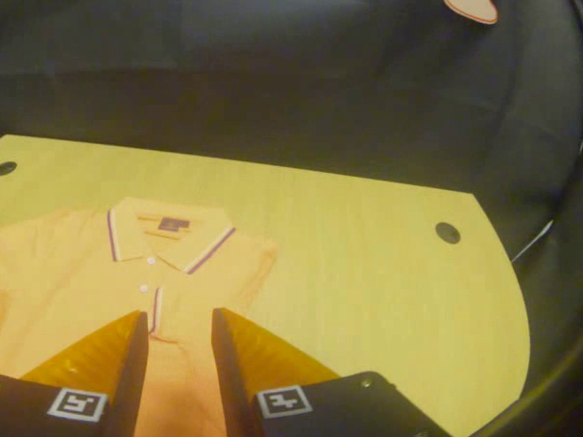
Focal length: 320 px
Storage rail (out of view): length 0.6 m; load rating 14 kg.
Prompt: Work out how far the orange polo shirt at (82, 279) is from the camera's viewpoint. Tell me briefly.
Response: Somewhere near 27.8 centimeters.

Prompt: Need depth of the spot at pixel (361, 197) from the camera. Tell me briefly.
Response: Approximately 54.3 centimeters.

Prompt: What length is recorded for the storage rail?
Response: The recorded length of the storage rail is 0.6 m.

Prompt: What distance is there between the orange polo shirt at (82, 279) and the wooden table at (360, 279)? Tell me briefly.
Response: Around 33.7 centimeters, point to point.

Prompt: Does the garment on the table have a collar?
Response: Yes, the garment has a collar.

Prompt: camera to the wooden table at (360, 279) distance pls
Tell me briefly.
Response: Close to 39.1 centimeters.

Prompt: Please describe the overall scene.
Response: An orange polo shirt with striped trim on its collar is laid out on the left side of a pale, yellowish table with rounded corners. Dark material hangs behind the table and along its right side. Two orange gripper fingers, with black-and-white square markers near them, extend into the view from the bottom.

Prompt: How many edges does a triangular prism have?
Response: Nine edges.

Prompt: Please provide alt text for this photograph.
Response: An orange polo shirt lies on a light wooden table in front of a dark curtain-like backdrop, with two gripper fingers in the foreground.

